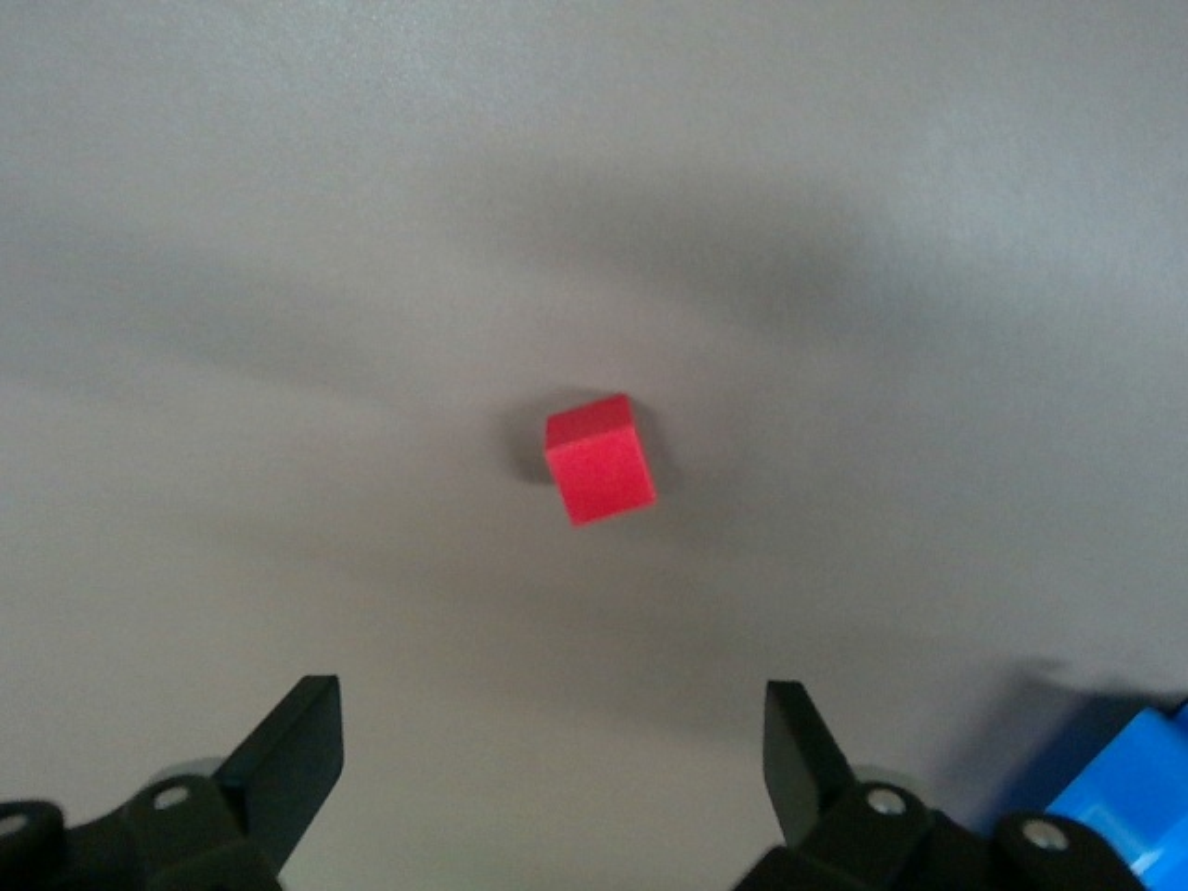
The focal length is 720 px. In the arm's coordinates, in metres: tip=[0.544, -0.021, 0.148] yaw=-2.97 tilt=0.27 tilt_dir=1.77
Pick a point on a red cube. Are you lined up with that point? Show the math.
Red cube: at (600, 459)
Where the gripper would land: (568, 511)
Gap right in the image ~ 0.012 m
Gap up in the image ~ 0.021 m
Image right, in the arm's axes = (cos(yaw), sin(yaw)) = (cos(-2.97), sin(-2.97)) = (-0.985, -0.171)
Image up, in the arm's axes = (-sin(yaw), cos(yaw)) = (0.171, -0.985)
Move = gap right * image right + gap up * image up = 0.012 * (-0.985, -0.171) + 0.021 * (0.171, -0.985) = (-0.008, -0.023) m
Goal = tip + move = (0.544, -0.021) + (-0.008, -0.023) = (0.536, -0.044) m
Length of the move = sqrt((-0.008)**2 + (-0.023)**2) = 0.024 m
Lined up (within 0.02 m)? 0.024 >= 0.02, so no
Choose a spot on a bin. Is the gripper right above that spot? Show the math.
Bin: at (1131, 791)
Where the gripper would land: (568, 511)
Gap right in the image ~ 0.252 m
Gap up in the image ~ -0.149 m
Image right, in the arm's axes = (cos(yaw), sin(yaw)) = (cos(-2.97), sin(-2.97)) = (-0.985, -0.171)
Image up, in the arm's axes = (-sin(yaw), cos(yaw)) = (0.171, -0.985)
Move = gap right * image right + gap up * image up = 0.252 * (-0.985, -0.171) + (-0.149) * (0.171, -0.985) = (-0.274, 0.104) m
Goal = tip + move = (0.544, -0.021) + (-0.274, 0.104) = (0.270, 0.083) m
Length of the move = sqrt((-0.274)**2 + 0.104**2) = 0.293 m
Lined up (within 0.02 m)? 0.293 >= 0.02, so no
